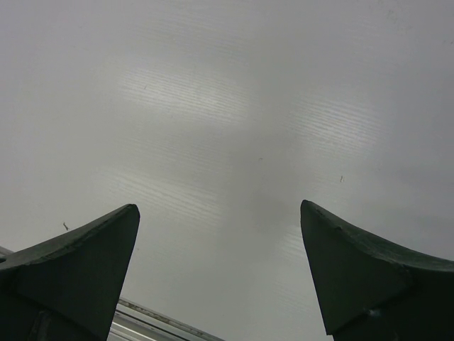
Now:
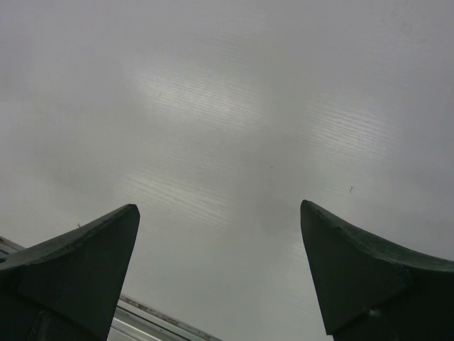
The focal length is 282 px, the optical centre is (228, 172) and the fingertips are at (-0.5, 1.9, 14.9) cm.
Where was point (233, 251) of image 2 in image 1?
[225, 245]
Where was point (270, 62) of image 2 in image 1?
[258, 53]
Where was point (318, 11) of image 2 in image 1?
out of view
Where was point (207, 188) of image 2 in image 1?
[197, 182]
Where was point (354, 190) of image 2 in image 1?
[344, 180]
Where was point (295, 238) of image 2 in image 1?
[288, 232]
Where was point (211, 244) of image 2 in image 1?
[201, 239]
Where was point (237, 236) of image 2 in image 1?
[229, 230]
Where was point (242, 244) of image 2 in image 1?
[234, 239]
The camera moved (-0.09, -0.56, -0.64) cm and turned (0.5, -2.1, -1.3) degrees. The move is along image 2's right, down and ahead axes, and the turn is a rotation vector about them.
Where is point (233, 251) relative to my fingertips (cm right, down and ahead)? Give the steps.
Match in image 1: (225, 245)
Lens distortion: small
Without the rotation = (225, 245) rotated by (-0.5, 2.1, 1.3) degrees = (234, 248)
Parallax in y = 248 - 251 = -3 px, too small to triangulate
Depth by eye ≈ 34.5 cm
Right of the camera = (x - centre x) × depth / focal length = (233 - 228) × 34.5 / 282 = 0.6 cm
Down from the camera = (y - centre y) × depth / focal length = (251 - 172) × 34.5 / 282 = 9.7 cm
From the fingertips = (right, down, depth) - fingertips = (0.6, 9.7, 34.5) - (-0.5, 1.9, 14.9) = (1.1, 7.8, 19.6) cm
Is that point where the fingertips would close? no
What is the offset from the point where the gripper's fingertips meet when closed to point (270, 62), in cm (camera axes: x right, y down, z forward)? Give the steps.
Match in image 1: (258, 53)
Lens distortion: small
Without the rotation = (258, 53) rotated by (-0.5, 2.1, 1.3) degrees = (271, 56)
Parallax in y = 56 - 62 = -6 px, too small to triangulate
Depth by eye ≈ 31.0 cm
Right of the camera = (x - centre x) × depth / focal length = (270 - 228) × 31.0 / 282 = 4.6 cm
Down from the camera = (y - centre y) × depth / focal length = (62 - 172) × 31.0 / 282 = -12.1 cm
From the fingertips = (right, down, depth) - fingertips = (4.6, -12.1, 31.0) - (-0.5, 1.9, 14.9) = (5.1, -14.0, 16.1) cm
Is that point where the fingertips would close? no
